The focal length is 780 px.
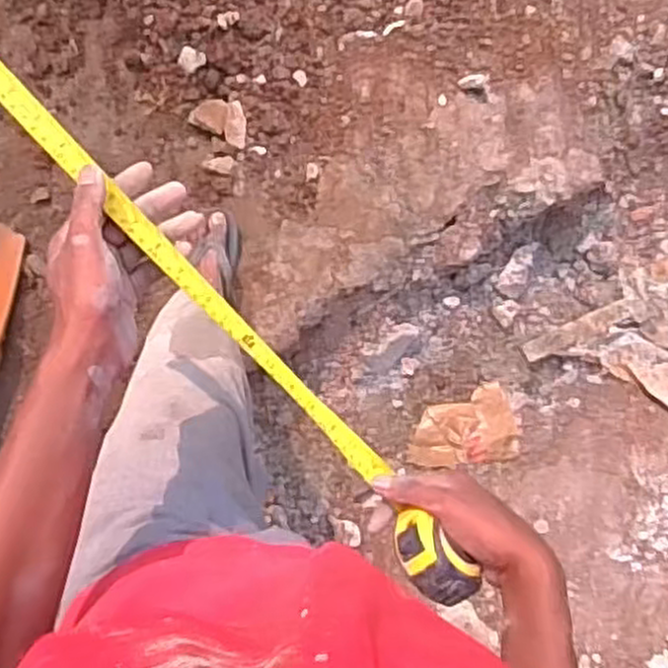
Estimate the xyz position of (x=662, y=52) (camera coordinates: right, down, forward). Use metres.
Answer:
(0.621, -0.533, 1.528)

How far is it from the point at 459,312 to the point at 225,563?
44.43 inches

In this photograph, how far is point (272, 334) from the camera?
1387 mm

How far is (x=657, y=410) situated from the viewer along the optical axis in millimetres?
1580

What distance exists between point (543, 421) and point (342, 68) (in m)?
0.79

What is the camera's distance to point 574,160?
1495 mm

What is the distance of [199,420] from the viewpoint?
744 mm

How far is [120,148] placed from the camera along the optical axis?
4.530 feet

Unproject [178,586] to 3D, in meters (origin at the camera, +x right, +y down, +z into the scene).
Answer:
(-0.100, 0.162, 0.495)

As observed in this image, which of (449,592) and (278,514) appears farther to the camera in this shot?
(278,514)

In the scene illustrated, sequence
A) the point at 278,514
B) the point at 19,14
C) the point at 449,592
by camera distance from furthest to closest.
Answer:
1. the point at 278,514
2. the point at 19,14
3. the point at 449,592

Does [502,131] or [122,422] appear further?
[502,131]

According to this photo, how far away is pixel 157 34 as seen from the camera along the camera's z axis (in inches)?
53.62

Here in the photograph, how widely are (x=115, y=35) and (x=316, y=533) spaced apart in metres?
1.00

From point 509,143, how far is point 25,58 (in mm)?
882

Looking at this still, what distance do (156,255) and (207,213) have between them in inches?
31.80

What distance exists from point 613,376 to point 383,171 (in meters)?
0.62

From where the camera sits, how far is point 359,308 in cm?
149.2

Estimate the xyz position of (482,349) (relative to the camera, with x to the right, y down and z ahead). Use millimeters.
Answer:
(297, 32, 1591)

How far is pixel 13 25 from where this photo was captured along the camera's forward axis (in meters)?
1.35

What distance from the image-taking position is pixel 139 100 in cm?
137.1

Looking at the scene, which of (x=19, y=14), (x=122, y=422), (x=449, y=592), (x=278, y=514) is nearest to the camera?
(x=449, y=592)

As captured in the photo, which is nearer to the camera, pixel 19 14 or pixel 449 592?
pixel 449 592
